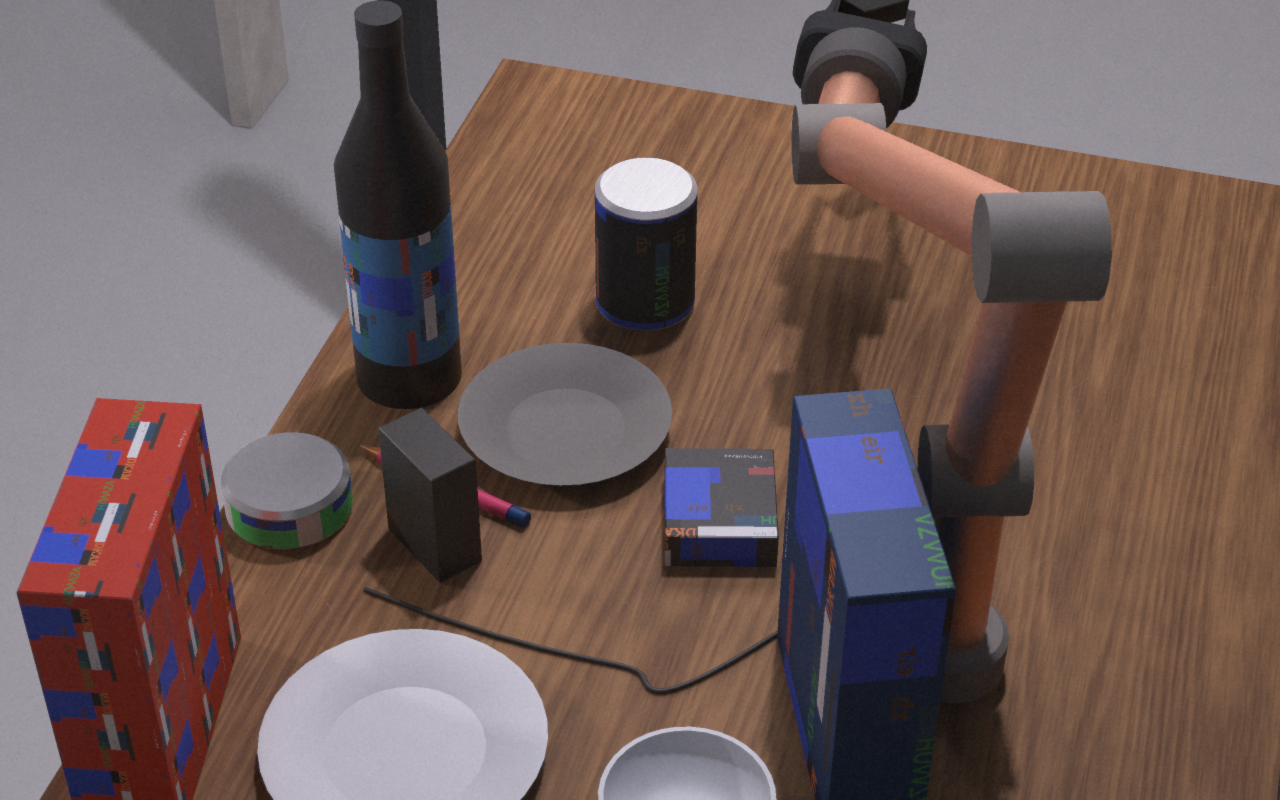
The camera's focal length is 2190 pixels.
Question: Estimate the camera's range to the box at 133,604.
Answer: 1.14m

Question: From the camera, how far is the bottle at 396,229?
Answer: 1.45m

Question: Camera distance of the point at 269,490?
Answer: 1.44m

Question: Please give distance of the box at 133,604 from the bottle at 396,229.
Answer: 0.39m

Question: Camera distance of the point at 1094,211?
Answer: 1.05m

Question: What's the z-distance of the point at 799,495 from the camera?
Answer: 1.26m

